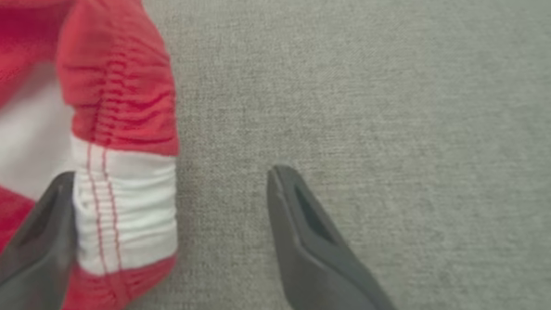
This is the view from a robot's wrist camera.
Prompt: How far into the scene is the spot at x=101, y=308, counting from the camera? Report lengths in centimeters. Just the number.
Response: 9.4

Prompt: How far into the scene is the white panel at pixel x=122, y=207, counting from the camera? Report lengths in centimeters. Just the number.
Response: 8.8

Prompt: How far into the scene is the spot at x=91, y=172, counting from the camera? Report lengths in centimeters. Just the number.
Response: 8.6

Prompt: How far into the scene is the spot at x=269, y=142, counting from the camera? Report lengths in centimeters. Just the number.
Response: 14.2

